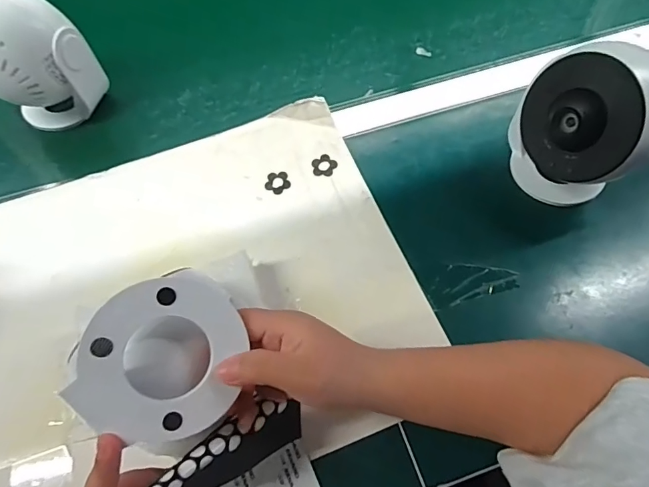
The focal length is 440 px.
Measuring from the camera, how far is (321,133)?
49.0 centimetres

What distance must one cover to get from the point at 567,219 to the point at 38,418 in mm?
537

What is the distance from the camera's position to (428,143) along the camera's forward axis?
488mm

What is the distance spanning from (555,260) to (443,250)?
0.10m

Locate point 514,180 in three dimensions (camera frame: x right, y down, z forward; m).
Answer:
(0.197, -0.065, 0.461)

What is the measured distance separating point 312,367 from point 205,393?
0.07m

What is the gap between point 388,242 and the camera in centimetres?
42.6

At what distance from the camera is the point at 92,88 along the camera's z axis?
0.51 m

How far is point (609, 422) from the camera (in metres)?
0.25

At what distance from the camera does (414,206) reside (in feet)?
1.47

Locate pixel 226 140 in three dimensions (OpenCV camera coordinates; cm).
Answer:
(-10.7, -11.1, 49.4)

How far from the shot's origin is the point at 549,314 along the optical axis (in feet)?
1.26

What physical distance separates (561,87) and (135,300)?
1.231 ft

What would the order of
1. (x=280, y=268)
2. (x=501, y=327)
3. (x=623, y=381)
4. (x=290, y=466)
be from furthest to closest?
1. (x=280, y=268)
2. (x=501, y=327)
3. (x=290, y=466)
4. (x=623, y=381)

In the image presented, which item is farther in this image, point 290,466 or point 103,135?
point 103,135

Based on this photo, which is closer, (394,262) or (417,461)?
(417,461)

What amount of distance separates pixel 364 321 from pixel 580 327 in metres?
0.19

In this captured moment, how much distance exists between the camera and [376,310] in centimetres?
39.9

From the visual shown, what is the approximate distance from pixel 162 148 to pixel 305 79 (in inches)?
7.24

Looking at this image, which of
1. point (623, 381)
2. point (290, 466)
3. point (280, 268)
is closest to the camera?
point (623, 381)

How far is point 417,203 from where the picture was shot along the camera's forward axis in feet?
1.47

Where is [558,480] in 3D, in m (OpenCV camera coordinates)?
(0.130, 0.131, 0.236)

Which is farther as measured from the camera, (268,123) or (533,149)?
(268,123)
